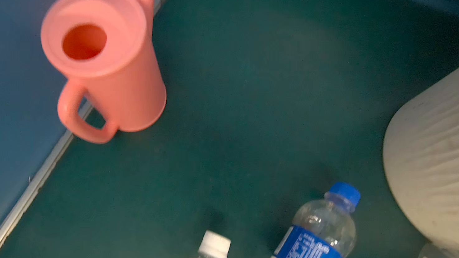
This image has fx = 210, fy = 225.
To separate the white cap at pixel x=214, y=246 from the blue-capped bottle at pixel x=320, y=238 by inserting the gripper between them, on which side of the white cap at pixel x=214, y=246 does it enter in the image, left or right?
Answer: right
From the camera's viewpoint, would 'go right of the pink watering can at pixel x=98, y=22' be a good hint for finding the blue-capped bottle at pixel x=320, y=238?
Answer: yes
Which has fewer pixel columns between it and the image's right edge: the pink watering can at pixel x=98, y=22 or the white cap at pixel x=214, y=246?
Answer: the white cap
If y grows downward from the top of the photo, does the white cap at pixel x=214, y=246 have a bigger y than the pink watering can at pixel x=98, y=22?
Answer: yes
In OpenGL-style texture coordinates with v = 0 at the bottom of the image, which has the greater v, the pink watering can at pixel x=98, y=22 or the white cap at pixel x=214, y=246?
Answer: the pink watering can
